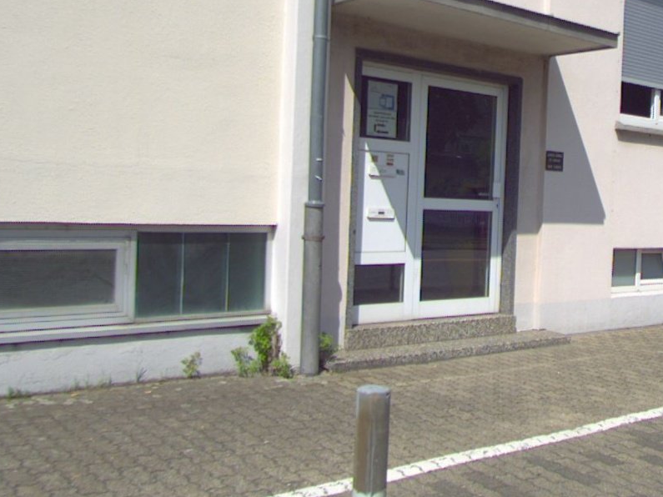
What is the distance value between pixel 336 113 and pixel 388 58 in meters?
0.63

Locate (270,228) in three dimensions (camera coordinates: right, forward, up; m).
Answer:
(-0.43, 6.15, 0.14)

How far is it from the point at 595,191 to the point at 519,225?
107 centimetres

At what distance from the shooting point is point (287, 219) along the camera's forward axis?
6041 mm

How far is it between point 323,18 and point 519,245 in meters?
2.93

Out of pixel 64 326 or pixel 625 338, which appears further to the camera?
pixel 625 338

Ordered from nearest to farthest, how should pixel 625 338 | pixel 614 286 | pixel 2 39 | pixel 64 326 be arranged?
pixel 2 39
pixel 64 326
pixel 625 338
pixel 614 286

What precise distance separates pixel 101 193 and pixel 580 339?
4.43 metres

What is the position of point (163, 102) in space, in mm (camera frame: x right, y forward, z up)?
(-1083, 5608, 922)

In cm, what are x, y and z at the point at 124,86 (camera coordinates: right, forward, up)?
(-129, 548, 100)

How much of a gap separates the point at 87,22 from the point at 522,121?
12.6ft

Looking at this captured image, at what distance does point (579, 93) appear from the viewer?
7.77m

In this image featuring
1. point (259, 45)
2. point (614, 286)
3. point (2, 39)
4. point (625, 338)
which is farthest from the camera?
point (614, 286)

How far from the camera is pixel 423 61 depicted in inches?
265

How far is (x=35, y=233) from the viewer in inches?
207

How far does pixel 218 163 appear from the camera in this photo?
5.83 metres

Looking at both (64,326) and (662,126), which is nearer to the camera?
(64,326)

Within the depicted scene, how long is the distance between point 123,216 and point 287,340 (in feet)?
4.63

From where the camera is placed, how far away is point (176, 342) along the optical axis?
18.8 feet

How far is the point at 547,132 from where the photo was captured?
7.60 metres

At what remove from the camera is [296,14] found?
5.92 metres

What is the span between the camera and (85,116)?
5.36m

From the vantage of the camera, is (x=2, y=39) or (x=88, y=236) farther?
(x=88, y=236)
